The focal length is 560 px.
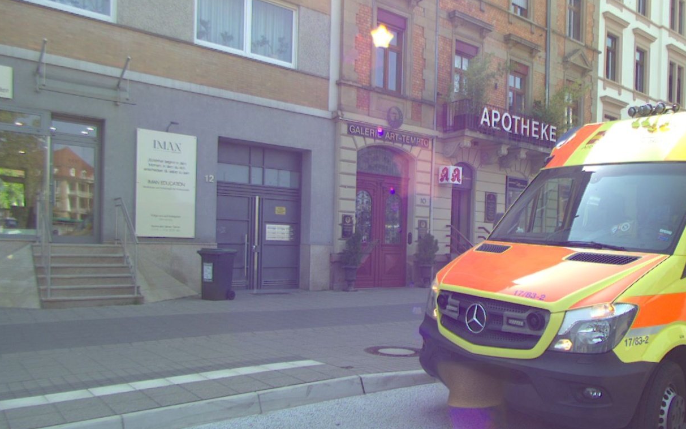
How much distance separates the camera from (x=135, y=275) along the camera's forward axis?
11.1 m

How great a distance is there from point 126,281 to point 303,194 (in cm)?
544

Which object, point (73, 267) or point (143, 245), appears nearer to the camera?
point (73, 267)

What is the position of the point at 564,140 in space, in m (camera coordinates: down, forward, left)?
(-0.73, 5.59, -2.26)

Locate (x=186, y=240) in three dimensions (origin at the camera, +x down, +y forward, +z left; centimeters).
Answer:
(58, 1296, 345)

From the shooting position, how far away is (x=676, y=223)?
3.87 meters

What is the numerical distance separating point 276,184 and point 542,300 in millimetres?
11889

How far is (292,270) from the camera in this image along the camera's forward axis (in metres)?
15.2

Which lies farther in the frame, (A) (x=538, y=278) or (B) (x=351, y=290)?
(B) (x=351, y=290)

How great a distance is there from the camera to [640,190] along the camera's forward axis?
5513 mm

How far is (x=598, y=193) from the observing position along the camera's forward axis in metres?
5.67

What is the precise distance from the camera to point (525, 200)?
5.15 meters

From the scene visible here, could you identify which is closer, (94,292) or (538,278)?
(538,278)

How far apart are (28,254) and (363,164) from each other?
35.2 ft

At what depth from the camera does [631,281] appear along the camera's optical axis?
3433mm

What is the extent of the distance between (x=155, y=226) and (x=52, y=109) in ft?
9.41

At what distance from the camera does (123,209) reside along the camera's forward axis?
12216mm

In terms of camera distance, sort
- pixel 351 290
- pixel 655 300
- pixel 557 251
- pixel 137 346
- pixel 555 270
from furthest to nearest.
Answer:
pixel 351 290, pixel 137 346, pixel 557 251, pixel 555 270, pixel 655 300

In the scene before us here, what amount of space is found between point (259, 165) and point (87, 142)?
3.94 m

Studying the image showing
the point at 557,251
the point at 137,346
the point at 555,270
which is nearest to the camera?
the point at 555,270

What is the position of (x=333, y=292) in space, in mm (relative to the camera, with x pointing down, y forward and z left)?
(1865, 13921, 219)

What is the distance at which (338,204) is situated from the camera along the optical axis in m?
15.2

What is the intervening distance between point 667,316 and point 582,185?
2.35m
